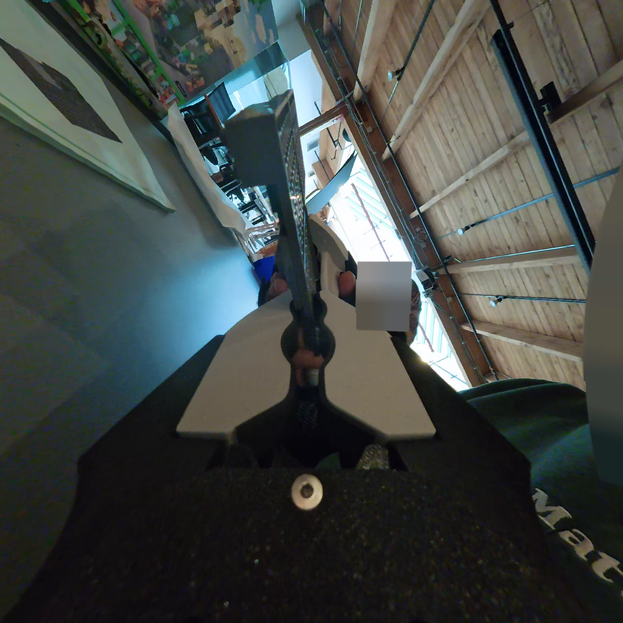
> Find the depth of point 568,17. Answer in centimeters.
191.2 centimeters from the camera.
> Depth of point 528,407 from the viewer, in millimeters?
Somewhere near 270 millimeters.
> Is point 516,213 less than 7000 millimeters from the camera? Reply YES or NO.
YES
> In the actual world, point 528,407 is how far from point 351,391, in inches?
I get 11.8 inches.
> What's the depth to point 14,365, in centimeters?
The depth is 9.6 centimeters.
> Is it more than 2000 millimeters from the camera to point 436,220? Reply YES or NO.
YES
